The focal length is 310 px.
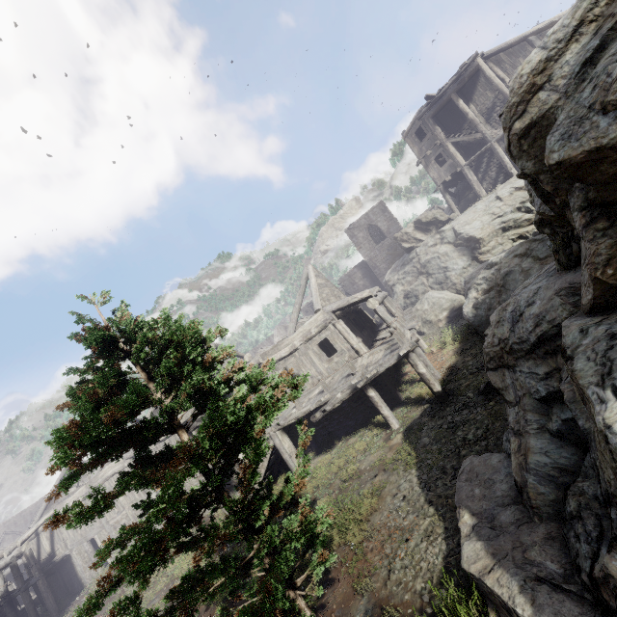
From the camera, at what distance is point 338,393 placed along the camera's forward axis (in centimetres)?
1277

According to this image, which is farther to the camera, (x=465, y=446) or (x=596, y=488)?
(x=465, y=446)

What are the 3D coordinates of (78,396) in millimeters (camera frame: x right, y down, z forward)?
(-4224, 1621, 5668)

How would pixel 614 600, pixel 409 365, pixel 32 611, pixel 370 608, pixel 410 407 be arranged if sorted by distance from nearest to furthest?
1. pixel 614 600
2. pixel 370 608
3. pixel 410 407
4. pixel 409 365
5. pixel 32 611

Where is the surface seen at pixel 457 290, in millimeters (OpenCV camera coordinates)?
(10162, -1217, 21047)

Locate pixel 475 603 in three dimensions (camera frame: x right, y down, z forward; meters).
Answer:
(2.47, 4.34, 4.55)

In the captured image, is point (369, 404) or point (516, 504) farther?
point (369, 404)

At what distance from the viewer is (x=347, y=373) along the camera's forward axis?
46.1ft

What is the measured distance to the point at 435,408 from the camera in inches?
456

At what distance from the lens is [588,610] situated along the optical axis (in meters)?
3.28

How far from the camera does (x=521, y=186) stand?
19.2m

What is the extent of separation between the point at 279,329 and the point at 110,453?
35.4 metres

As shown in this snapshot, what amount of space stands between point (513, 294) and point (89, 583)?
32296mm

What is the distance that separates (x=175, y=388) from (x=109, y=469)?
68.5 ft

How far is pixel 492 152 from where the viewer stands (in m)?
24.6

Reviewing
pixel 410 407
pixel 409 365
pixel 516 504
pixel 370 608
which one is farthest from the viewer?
pixel 409 365

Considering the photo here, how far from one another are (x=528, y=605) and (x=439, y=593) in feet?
8.27

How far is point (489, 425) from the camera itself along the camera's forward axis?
8.69m

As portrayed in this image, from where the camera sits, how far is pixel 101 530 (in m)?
21.3

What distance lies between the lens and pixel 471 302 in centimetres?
1474

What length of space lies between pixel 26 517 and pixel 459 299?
2847 inches

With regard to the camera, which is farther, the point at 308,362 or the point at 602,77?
the point at 308,362

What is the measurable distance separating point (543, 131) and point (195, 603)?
792 cm
